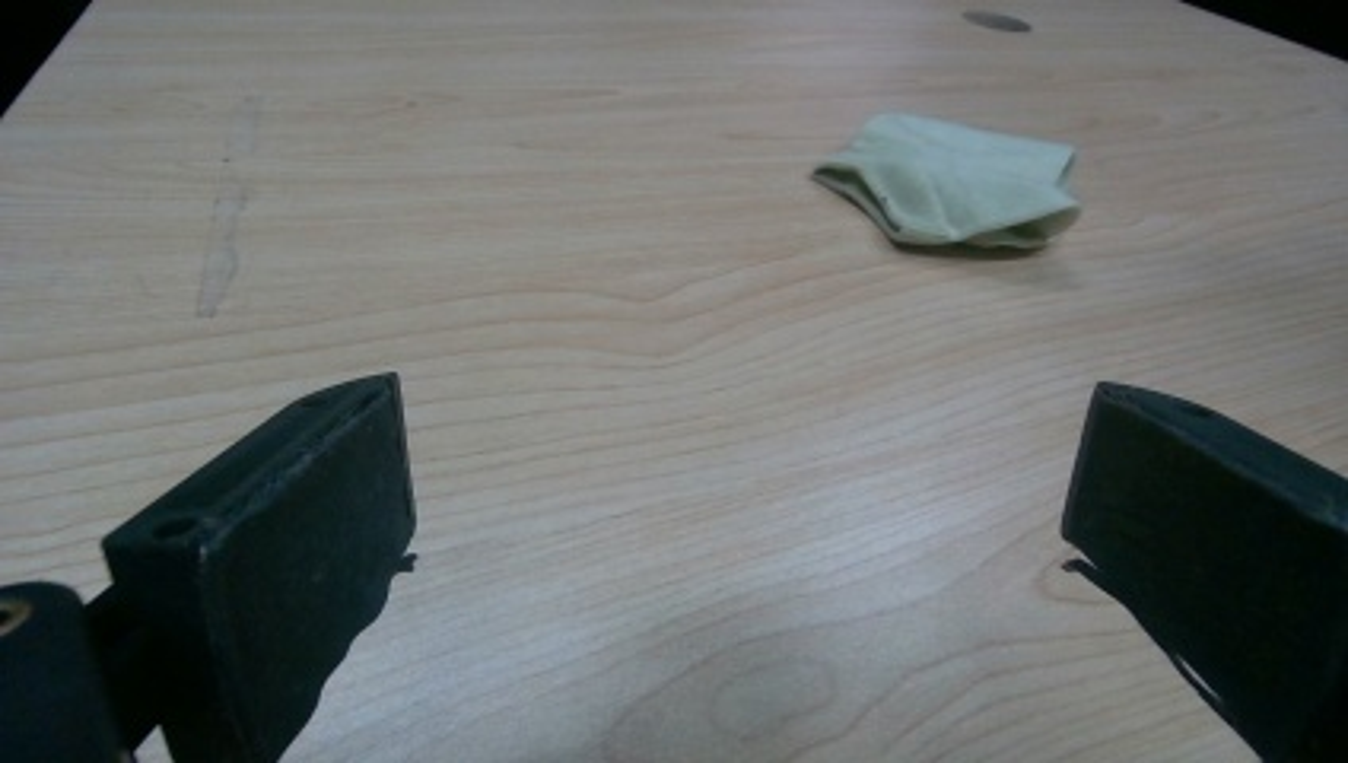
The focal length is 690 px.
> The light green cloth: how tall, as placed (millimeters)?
23
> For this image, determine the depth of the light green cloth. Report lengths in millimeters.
253
